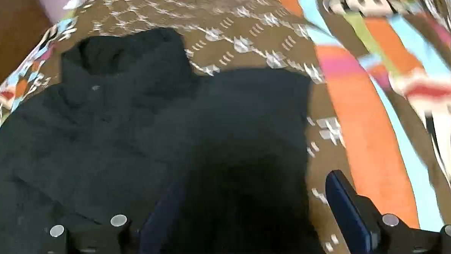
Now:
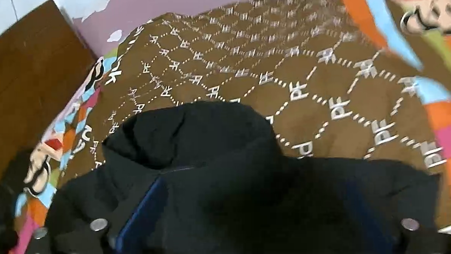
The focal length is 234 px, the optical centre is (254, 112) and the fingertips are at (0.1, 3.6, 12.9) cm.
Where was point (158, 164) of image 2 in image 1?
[99, 73]
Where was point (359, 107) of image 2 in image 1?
[260, 45]
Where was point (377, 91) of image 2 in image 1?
[277, 35]
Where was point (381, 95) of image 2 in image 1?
[279, 38]
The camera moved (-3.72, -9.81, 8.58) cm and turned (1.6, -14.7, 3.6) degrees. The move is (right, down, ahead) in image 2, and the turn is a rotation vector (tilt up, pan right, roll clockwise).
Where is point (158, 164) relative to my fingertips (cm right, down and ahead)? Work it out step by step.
Same point in image 1: (99, 73)
Lens distortion: too large to triangulate
Estimated depth ~ 27.4 cm
Right of the camera ~ -12.2 cm
Down from the camera ~ 6.6 cm
Offset = (right, down, depth) - fingertips = (-12.2, 6.6, 27.4) - (0.1, 3.6, 12.9) = (-12.3, 3.0, 14.5) cm
Between the fingers? no
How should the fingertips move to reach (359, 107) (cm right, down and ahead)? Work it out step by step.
Same point in image 1: (260, 45)
Lens distortion: small
With the camera's turn undone = (260, 45) rotated by (-1.6, 14.7, -3.6) degrees = (317, 47)
Shift in y = 47 - 107 = -60 px
Pixels from centre = 47 - 112 = -65 px
Depth = (focal length * move down - pixels from centre * move ahead) / shift = (234 * (-9.81) - (-65) * 8.58) / (-60) = (-2295.54 - (-557.7)) / (-60) = -1737.84 / (-60) = 29.0 cm
Right of the camera ~ 14.0 cm
Down from the camera ~ -0.7 cm
Offset = (right, down, depth) - fingertips = (14.0, -0.7, 29.0) - (0.1, 3.6, 12.9) = (13.9, -4.3, 16.1) cm
Between the fingers? no
